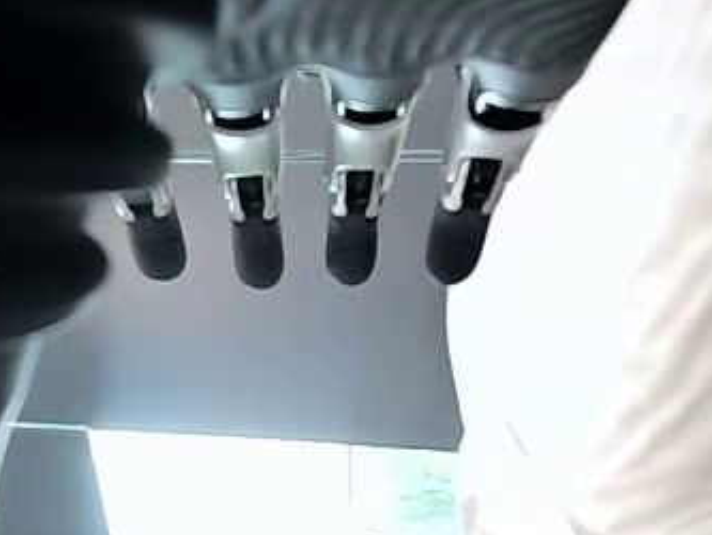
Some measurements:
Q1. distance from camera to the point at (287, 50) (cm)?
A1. The distance between the camera and the point at (287, 50) comes out to 10.5 centimeters.

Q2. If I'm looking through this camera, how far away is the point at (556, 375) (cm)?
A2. Looking through the camera, the point at (556, 375) is about 68.8 centimeters away.

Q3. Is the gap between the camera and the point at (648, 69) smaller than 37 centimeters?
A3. no

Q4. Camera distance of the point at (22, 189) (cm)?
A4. Relative to the camera, the point at (22, 189) sits at a depth of 6.5 centimeters.

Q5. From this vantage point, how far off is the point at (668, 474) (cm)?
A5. In camera coordinates, the point at (668, 474) has a depth of 49.1 centimeters.

